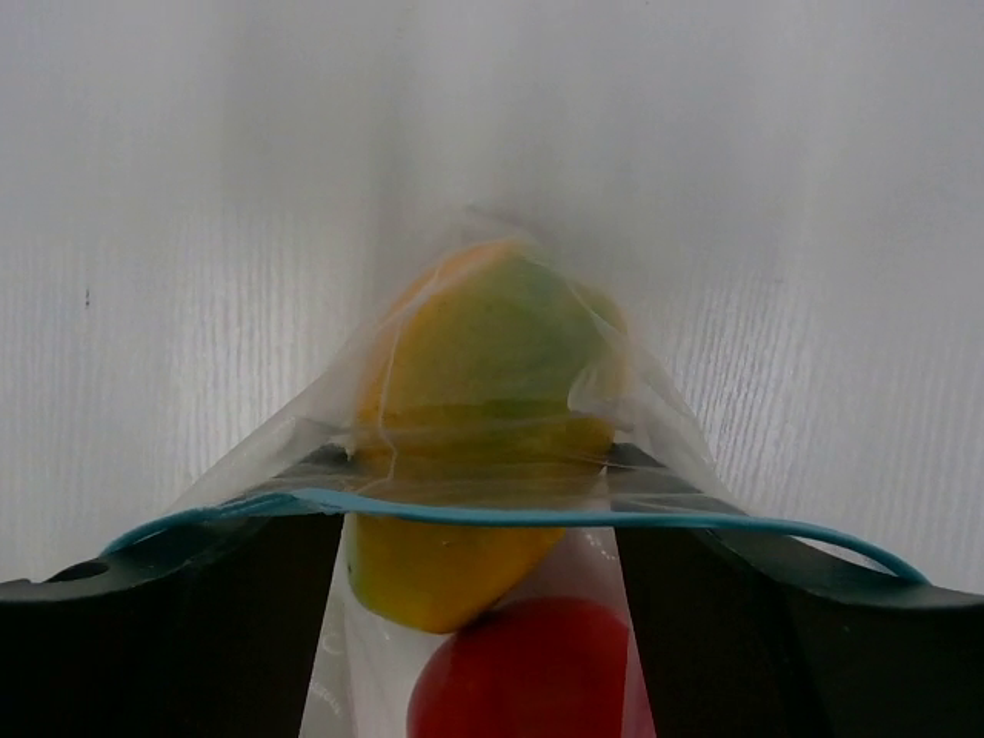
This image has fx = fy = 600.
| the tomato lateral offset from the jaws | right: 0.6 in |
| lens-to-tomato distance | 5.8 in |
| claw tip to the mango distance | 1.0 in |
